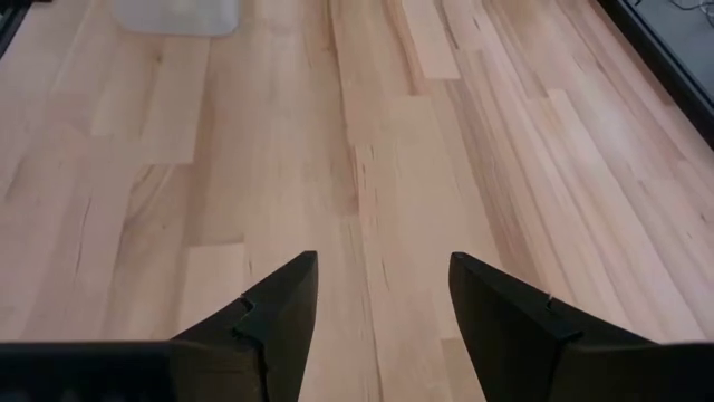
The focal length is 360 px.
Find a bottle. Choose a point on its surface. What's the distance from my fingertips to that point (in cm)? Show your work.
Where the fingertips would meet: pixel (390, 264), depth ≈ 10.9 cm
Bottle: pixel (167, 17), depth ≈ 38.3 cm
Ahead = object depth - fingertip depth = 38.3 - 10.9 = 27.4 cm
Right of the fingertips ≈ -21.3 cm
Down from the fingertips ≈ -21.8 cm
Straight-line distance = sqrt(ahead^2 + right^2 + down^2) = sqrt(27.4^2 + (-21.3)^2 + (-21.8)^2) = 41.0 cm
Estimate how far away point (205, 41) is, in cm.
39.2
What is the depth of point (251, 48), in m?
0.39
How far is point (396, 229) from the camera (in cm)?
30.0
